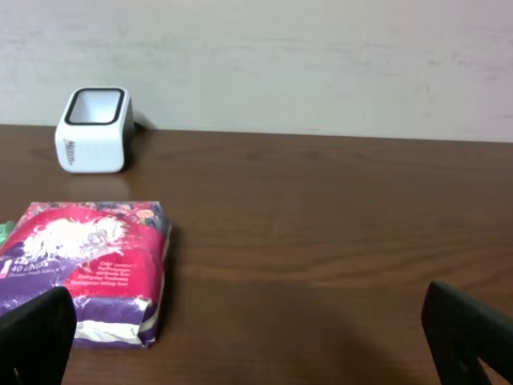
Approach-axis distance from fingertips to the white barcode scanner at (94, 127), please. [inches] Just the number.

14.6

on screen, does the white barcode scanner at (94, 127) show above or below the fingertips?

above

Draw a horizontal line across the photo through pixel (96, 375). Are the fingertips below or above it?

above

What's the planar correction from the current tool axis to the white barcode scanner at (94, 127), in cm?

19.6 to the left and 4.1 down

